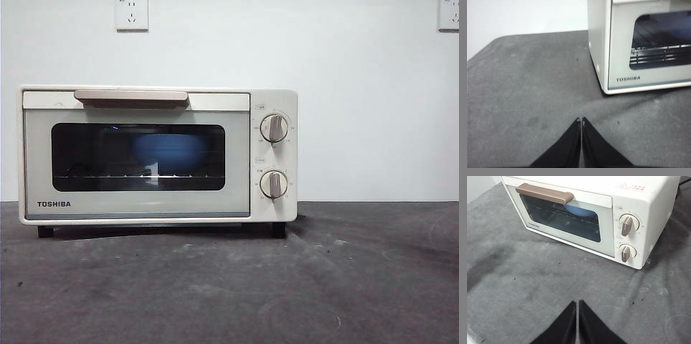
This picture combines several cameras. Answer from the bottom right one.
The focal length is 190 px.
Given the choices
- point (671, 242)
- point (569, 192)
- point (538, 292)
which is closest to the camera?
point (569, 192)

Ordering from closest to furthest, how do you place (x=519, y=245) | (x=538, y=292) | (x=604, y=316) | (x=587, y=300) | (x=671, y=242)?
1. (x=604, y=316)
2. (x=587, y=300)
3. (x=538, y=292)
4. (x=671, y=242)
5. (x=519, y=245)

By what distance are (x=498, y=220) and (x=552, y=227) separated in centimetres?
27.7

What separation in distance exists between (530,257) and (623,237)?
28.1 centimetres

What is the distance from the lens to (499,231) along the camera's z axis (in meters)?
0.633

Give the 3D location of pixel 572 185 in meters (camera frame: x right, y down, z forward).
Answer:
(-0.013, -0.137, 0.345)

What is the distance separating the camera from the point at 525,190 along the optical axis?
0.412m

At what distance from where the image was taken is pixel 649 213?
0.300m

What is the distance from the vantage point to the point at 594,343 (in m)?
0.074

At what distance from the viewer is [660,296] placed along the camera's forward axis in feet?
1.303

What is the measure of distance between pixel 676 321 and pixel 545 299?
276mm

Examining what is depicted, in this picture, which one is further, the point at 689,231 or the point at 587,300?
the point at 689,231

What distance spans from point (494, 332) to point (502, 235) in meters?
0.320

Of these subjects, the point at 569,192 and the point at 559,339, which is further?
the point at 569,192

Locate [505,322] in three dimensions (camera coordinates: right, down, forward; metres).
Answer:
(-0.164, 0.138, 0.418)

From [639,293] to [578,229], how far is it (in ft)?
0.648

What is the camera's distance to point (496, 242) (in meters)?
0.598

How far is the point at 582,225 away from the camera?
42.7 cm

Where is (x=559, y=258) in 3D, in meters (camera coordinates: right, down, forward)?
(-0.054, -0.003, 0.510)

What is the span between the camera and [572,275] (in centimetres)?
46.8

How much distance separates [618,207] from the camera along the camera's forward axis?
315mm

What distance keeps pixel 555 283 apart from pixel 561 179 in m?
0.235

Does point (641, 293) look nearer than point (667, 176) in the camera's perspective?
No
